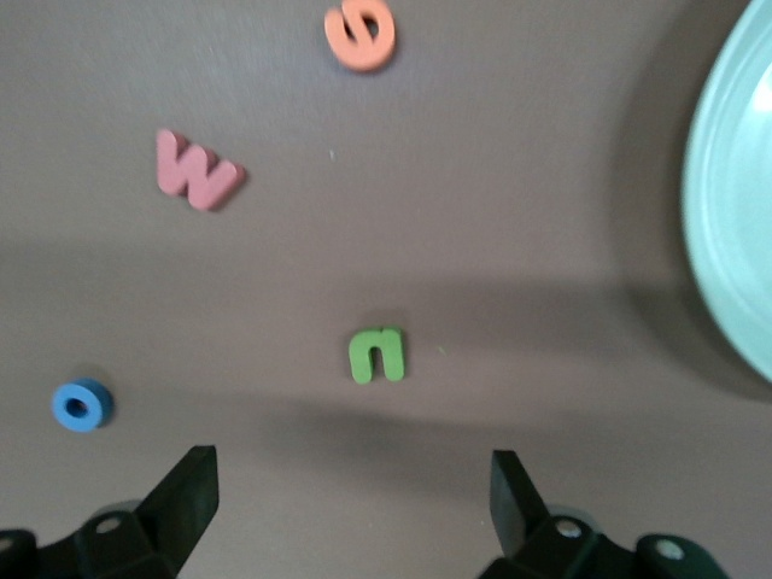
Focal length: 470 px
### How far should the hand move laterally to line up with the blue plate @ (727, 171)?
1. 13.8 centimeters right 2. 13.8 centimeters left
1

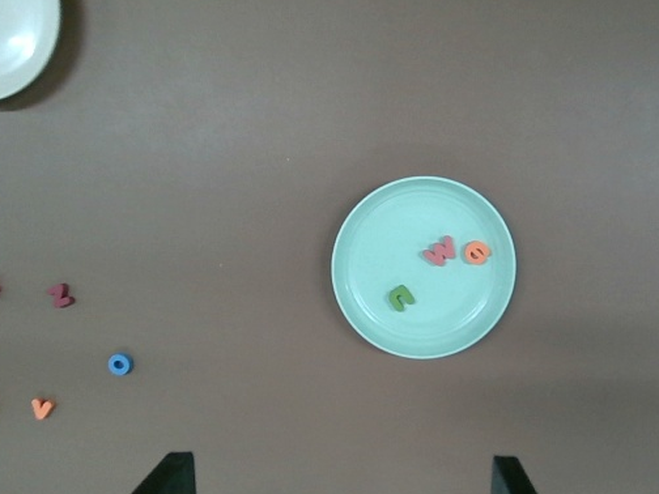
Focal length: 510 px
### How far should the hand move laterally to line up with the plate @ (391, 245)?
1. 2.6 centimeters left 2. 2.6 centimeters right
2

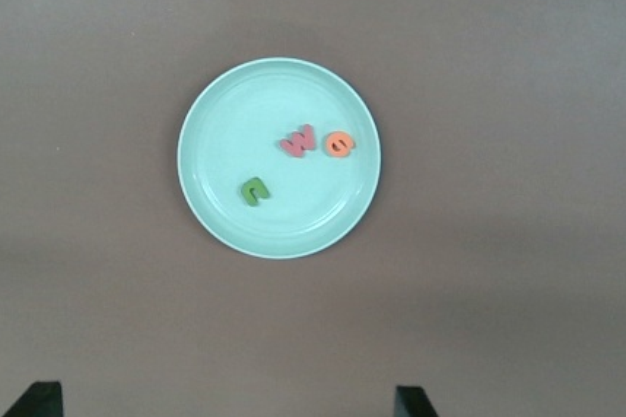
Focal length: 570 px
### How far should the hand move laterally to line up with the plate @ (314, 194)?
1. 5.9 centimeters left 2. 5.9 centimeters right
2

